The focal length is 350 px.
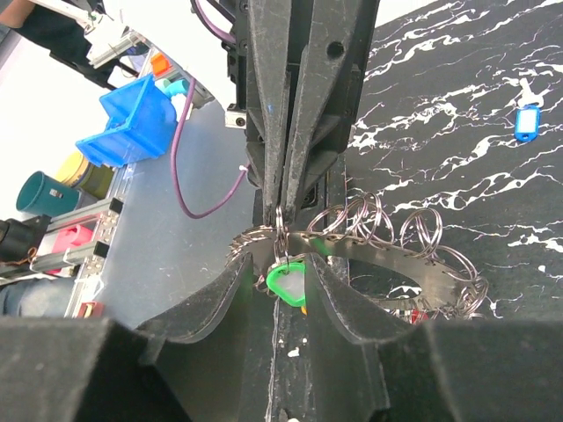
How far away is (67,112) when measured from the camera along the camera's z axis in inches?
87.59

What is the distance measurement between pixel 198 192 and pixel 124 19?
0.332m

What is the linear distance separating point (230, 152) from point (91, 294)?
0.403 m

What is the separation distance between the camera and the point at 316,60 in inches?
5.88

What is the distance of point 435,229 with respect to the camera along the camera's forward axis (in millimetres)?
398

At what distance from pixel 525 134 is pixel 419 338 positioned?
1.501 feet

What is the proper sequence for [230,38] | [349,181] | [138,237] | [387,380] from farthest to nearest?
1. [138,237]
2. [349,181]
3. [230,38]
4. [387,380]

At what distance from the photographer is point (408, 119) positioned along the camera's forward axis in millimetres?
490

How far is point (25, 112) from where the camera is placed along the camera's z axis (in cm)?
202.7

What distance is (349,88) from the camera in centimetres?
17.9

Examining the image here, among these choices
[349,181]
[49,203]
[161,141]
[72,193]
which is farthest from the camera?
[72,193]

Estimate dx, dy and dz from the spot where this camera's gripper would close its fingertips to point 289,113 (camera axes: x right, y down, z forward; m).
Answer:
(0.005, -0.067, 0.014)

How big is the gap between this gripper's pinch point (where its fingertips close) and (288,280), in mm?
15

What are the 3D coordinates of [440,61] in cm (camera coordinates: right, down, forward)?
(23.5, -22.6, 50.7)

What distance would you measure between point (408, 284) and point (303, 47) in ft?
0.993

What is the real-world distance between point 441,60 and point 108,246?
0.718m

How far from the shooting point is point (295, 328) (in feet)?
1.428

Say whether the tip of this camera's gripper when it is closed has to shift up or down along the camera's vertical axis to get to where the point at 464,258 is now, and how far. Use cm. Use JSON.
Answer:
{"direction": "down", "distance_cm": 2.7}

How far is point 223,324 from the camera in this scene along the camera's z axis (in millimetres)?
73

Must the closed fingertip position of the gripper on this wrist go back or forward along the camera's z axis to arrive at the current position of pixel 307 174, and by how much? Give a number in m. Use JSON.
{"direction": "forward", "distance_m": 0.023}

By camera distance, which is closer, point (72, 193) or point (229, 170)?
point (229, 170)

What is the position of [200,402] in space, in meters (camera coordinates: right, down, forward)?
(-0.015, 0.034, 0.062)

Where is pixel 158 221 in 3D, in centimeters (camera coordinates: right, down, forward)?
(-24.6, 1.3, 68.9)

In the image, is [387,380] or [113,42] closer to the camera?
[387,380]

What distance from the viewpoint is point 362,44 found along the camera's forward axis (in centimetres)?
17.4

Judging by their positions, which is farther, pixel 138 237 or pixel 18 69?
pixel 18 69

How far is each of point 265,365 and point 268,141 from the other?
0.355 meters
